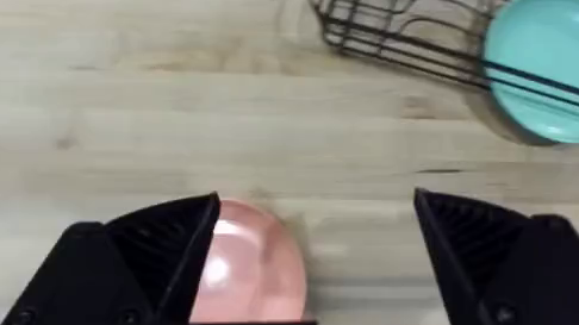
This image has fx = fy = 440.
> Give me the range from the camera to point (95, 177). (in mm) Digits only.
470
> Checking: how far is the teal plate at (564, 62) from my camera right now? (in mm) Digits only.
472
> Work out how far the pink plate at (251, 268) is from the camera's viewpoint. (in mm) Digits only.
452
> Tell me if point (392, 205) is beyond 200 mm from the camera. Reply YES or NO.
YES.
